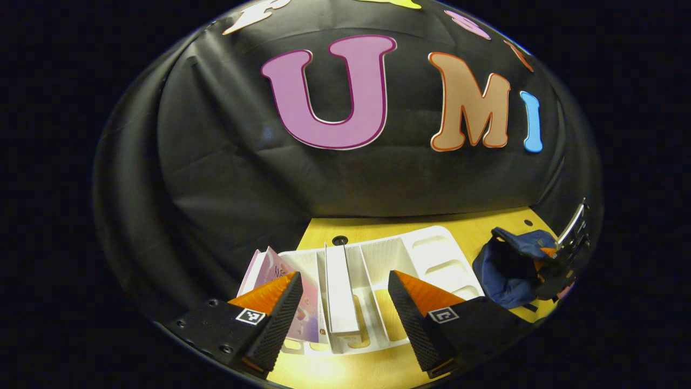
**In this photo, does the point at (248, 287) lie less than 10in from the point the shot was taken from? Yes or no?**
yes

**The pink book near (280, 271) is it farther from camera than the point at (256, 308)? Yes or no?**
yes

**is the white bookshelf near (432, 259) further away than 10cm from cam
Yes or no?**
yes

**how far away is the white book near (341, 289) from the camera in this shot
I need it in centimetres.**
17.8

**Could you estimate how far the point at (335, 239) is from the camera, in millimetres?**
580

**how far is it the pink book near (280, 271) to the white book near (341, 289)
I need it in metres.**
0.113

